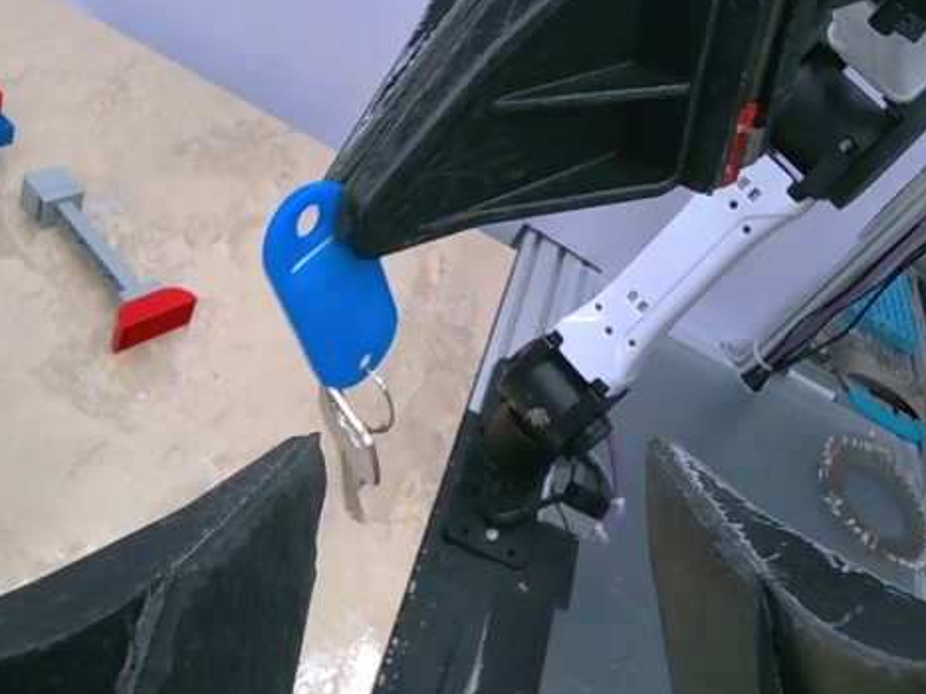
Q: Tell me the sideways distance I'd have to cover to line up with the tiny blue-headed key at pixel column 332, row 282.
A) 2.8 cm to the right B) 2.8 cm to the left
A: B
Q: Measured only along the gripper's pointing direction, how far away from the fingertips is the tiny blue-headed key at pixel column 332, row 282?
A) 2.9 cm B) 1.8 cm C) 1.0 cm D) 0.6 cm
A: A
